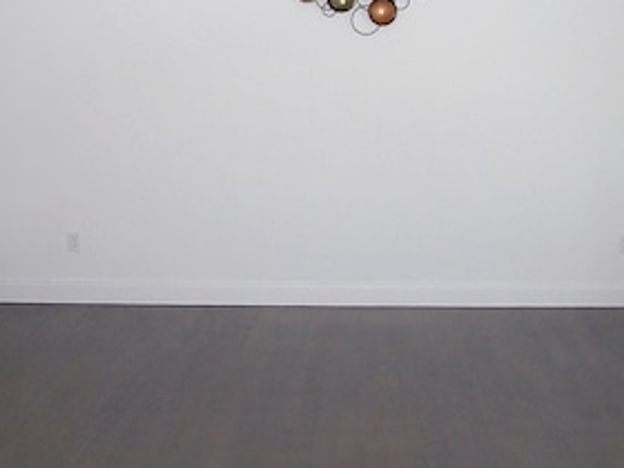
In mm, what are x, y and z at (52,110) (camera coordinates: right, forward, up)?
(-1524, 6281, 734)

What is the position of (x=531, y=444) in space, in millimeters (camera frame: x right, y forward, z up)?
(863, 4145, -823)

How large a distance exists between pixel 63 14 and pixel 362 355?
106 inches

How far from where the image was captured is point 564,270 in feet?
20.4

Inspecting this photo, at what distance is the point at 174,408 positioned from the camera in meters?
4.63

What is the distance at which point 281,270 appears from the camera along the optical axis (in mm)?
6329

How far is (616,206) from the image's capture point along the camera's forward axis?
612cm

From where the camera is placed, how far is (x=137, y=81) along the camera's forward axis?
6201 mm

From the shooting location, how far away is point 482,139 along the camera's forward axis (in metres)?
6.10

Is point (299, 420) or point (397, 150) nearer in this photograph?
point (299, 420)

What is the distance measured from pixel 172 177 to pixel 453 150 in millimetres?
1665

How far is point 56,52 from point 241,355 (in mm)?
2194

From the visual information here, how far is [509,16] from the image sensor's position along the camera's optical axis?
599 centimetres

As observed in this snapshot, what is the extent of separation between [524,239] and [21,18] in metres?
3.23

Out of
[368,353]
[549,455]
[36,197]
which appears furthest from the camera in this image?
[36,197]

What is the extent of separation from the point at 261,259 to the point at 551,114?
1915mm

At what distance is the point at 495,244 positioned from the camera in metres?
6.20

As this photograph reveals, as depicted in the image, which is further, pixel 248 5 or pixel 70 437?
pixel 248 5

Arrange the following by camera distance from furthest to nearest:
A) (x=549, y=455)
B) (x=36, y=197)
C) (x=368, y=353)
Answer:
(x=36, y=197)
(x=368, y=353)
(x=549, y=455)

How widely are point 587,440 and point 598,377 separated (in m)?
0.82

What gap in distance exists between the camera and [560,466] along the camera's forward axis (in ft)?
12.9

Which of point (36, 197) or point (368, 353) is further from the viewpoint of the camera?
point (36, 197)

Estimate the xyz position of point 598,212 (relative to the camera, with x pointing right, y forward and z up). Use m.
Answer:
(1.69, 6.13, 0.12)
